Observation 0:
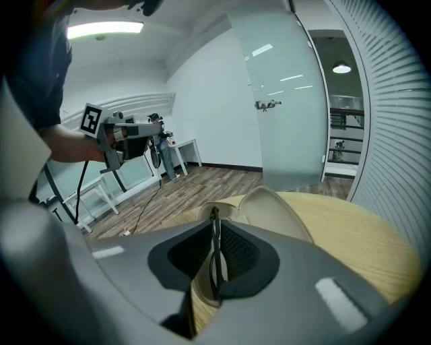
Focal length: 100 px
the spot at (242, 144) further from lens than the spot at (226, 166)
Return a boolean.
false

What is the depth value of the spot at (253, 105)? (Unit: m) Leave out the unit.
1.27

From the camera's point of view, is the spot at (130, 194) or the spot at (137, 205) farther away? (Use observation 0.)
spot at (130, 194)

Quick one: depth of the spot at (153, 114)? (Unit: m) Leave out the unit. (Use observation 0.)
1.76

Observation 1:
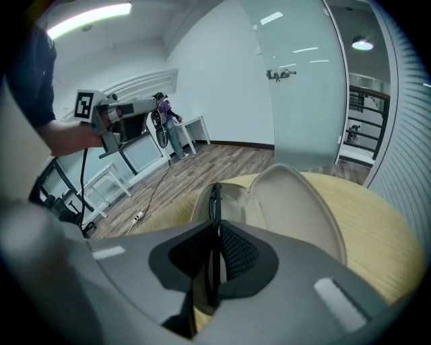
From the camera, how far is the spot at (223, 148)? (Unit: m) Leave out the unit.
2.08

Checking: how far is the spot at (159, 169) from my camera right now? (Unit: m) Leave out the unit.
2.35

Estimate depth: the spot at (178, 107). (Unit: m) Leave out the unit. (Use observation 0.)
2.24

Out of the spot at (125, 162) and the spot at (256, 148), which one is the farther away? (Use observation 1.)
spot at (125, 162)

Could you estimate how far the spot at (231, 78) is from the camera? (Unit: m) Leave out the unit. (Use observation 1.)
1.22

